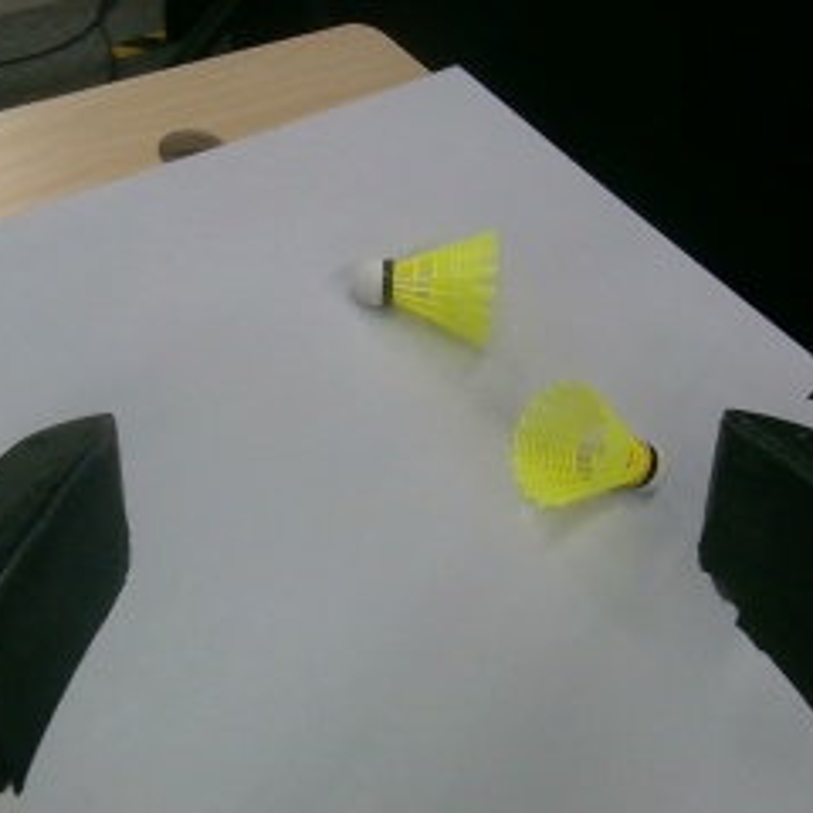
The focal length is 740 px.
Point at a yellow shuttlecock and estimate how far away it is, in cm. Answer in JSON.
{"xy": [577, 455], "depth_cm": 39.3}
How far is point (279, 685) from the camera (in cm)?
30.1
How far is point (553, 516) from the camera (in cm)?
38.4
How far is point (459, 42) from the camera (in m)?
1.184
